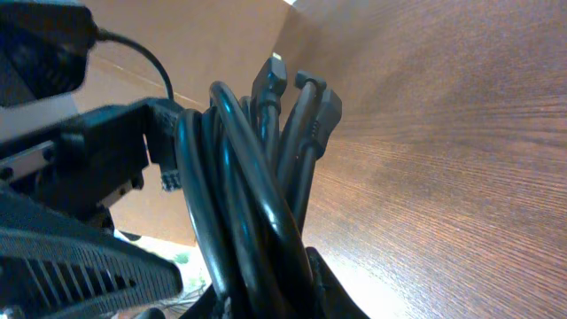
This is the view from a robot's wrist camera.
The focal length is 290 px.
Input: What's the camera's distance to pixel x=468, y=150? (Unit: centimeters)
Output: It's roughly 23.6 cm from the lens.
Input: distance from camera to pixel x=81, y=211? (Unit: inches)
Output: 6.2 in from the camera.
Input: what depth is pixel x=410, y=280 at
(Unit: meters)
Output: 0.239 m.
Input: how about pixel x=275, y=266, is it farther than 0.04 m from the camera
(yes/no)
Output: yes
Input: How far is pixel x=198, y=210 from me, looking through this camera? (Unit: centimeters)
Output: It's about 8.0 cm away.
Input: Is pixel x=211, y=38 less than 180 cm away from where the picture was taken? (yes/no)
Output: yes
